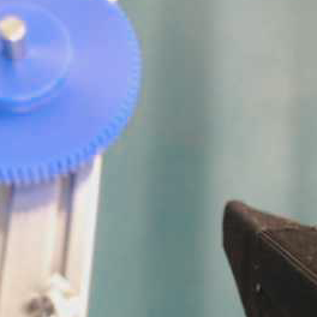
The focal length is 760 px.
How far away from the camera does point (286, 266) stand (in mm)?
125

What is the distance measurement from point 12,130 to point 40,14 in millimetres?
55

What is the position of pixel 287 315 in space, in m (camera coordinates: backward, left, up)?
(-0.129, -0.022, -0.026)

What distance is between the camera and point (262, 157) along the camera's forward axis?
426 mm

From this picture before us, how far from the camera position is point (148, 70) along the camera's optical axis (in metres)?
0.442

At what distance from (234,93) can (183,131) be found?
3.9 cm

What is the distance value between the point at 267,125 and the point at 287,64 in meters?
0.043

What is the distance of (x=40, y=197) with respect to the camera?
14.55 inches

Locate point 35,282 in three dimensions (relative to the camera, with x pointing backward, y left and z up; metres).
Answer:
(-0.353, 0.057, -0.058)

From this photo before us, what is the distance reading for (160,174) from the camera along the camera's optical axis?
1.367ft

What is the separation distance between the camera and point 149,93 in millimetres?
437

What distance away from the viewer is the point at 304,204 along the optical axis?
41.4 centimetres

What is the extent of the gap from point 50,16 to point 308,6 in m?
0.183

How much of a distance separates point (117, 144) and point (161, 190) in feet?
0.118

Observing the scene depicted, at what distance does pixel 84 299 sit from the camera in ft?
1.196

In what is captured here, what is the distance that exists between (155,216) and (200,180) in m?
0.033

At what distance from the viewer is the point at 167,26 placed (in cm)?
45.5

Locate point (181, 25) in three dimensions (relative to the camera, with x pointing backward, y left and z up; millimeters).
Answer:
(-456, -14, 78)
